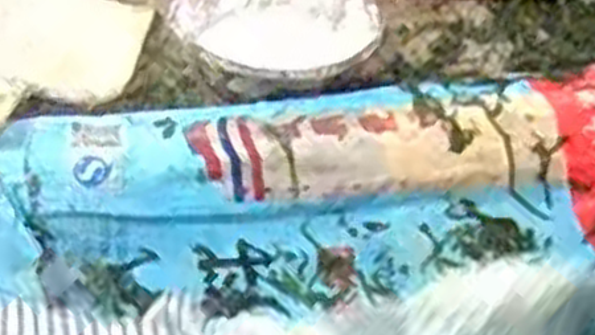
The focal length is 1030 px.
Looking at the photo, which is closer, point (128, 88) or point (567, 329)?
point (567, 329)

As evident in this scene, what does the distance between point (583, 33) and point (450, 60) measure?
0.152 meters

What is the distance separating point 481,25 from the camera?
3.528 feet

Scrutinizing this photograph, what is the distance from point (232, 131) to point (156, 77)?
0.171 meters

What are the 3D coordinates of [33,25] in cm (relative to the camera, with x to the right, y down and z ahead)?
(-24.5, -13.1, 94.5)

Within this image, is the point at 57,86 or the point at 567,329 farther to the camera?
the point at 57,86

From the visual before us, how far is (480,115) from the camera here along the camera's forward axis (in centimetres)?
87.6

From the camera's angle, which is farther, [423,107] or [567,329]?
[423,107]

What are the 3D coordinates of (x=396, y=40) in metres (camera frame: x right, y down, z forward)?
(0.101, -0.130, 1.047)

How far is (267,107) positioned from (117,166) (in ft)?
0.508

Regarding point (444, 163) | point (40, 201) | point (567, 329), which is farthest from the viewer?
point (444, 163)

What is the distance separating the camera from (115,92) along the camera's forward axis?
91.1cm

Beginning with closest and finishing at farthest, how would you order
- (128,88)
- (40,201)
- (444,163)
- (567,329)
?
(567,329) → (40,201) → (444,163) → (128,88)

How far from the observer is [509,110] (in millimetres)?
867

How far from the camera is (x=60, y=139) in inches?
31.46

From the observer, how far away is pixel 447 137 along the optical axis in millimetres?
857

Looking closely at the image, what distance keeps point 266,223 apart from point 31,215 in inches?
7.18

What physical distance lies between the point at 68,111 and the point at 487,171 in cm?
35.1

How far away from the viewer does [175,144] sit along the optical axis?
32.17 inches

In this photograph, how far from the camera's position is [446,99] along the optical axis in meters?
0.880

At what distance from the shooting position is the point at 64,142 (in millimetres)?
797

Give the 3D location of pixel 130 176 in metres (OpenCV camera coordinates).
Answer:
(-0.129, 0.007, 0.793)

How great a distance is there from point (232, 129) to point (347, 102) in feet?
0.354
